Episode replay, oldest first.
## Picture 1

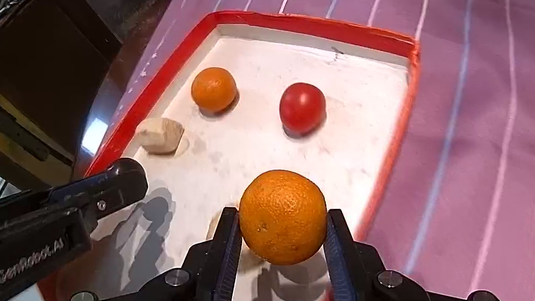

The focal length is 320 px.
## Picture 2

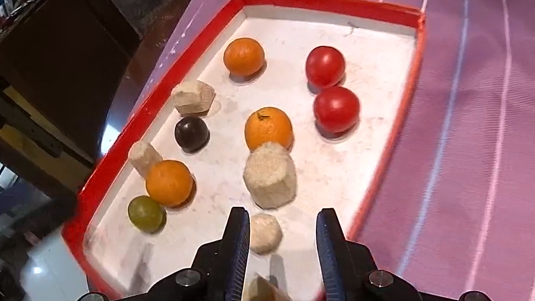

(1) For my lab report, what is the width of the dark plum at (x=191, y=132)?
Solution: 28 mm
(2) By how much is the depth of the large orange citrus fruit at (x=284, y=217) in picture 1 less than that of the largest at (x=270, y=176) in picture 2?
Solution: 83 mm
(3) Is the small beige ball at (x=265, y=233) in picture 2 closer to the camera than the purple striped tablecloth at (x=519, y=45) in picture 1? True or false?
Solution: true
